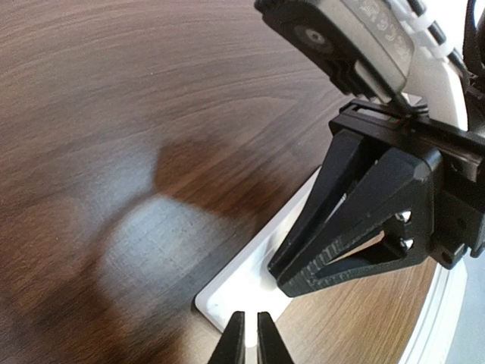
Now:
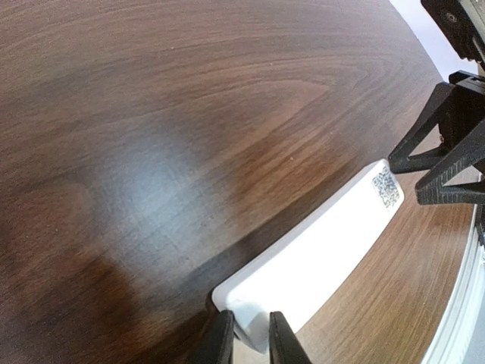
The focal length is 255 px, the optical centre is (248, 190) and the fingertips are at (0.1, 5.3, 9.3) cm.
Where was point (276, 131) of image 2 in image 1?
[246, 145]
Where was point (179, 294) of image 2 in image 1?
[165, 291]
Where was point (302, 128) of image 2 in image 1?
[271, 141]
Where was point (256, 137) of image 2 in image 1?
[228, 152]
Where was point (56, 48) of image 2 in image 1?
[48, 75]
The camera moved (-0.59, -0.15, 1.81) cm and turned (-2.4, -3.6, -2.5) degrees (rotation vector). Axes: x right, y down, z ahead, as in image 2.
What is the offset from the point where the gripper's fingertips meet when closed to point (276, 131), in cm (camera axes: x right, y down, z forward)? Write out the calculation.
Match in image 1: (246, 145)
Lens distortion: small
Corrected for the turn = (246, 145) rotated by (2.4, 3.6, 2.5) degrees = (264, 134)
Disparity in x = 264 - 276 = -12 px
Pixels from centre = 264 - 248 = 16 px
Depth = (focal length * move right - pixels from centre * move ahead) / disparity = (255 * (-0.59) - 16 * 1.81) / (-12) = (-150.45 - 28.96) / (-12) = -179.41 / (-12) = 15.0 cm
Right of the camera = (x - centre x) * depth / focal length = (276 - 248) * 15.0 / 255 = 1.6 cm
Down from the camera = (y - centre y) * depth / focal length = (131 - 190) * 15.0 / 255 = -3.5 cm
From the fingertips = (right, down, depth) - fingertips = (1.6, -3.5, 15.0) - (0.1, 5.3, 9.3) = (1.5, -8.8, 5.7) cm
Would the fingertips close on that exact spot? no
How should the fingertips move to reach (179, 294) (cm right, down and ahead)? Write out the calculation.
Match in image 1: (165, 291)
Lens distortion: significant, but it mostly cancels in the depth
Corrected for the turn = (165, 291) rotated by (2.4, 3.6, 2.5) degrees = (180, 274)
Disparity in y = 274 - 294 = -20 px
Pixels from centre = 274 - 190 = 84 px
Depth = (focal length * move down - pixels from centre * move ahead) / disparity = (255 * (-0.15) - 84 * 1.81) / (-20) = (-38.25 - 152.04) / (-20) = -190.29 / (-20) = 9.5 cm
Right of the camera ~ -2.8 cm
Down from the camera ~ 4.2 cm
From the fingertips = (right, down, depth) - fingertips = (-2.8, 4.2, 9.5) - (0.1, 5.3, 9.3) = (-2.9, -1.1, 0.2) cm
Would the fingertips close on that exact spot? maybe
